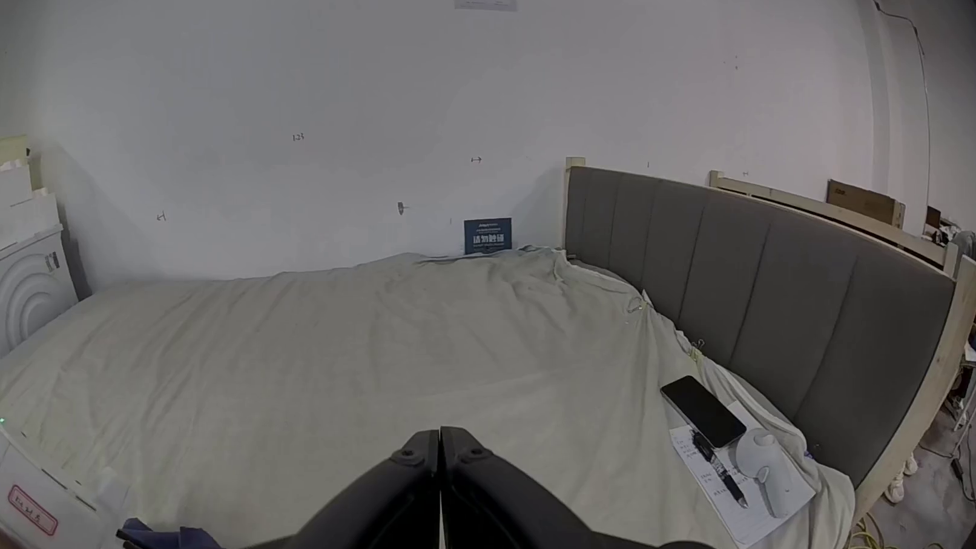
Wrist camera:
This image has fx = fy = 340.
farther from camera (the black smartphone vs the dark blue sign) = the dark blue sign
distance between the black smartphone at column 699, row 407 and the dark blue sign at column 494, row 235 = 955 mm
